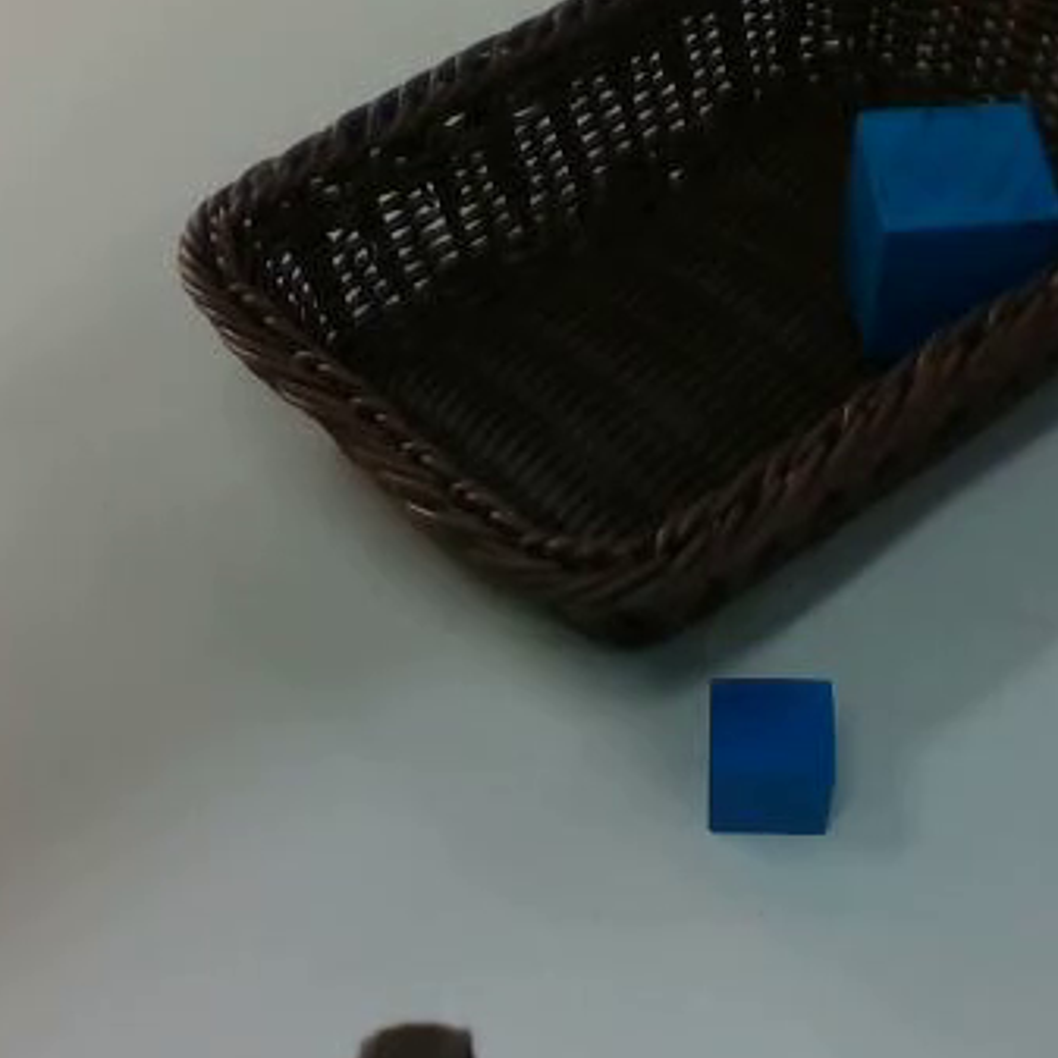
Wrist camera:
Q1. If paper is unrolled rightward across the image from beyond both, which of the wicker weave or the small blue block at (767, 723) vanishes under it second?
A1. the small blue block

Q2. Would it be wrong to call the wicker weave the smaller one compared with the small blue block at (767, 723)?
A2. yes

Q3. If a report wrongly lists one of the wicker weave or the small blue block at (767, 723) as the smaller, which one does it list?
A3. the wicker weave

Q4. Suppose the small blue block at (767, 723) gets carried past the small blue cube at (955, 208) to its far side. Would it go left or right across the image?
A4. right

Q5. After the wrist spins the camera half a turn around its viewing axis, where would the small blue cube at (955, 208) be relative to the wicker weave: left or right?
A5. left

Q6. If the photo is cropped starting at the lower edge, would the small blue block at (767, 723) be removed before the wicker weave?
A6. yes

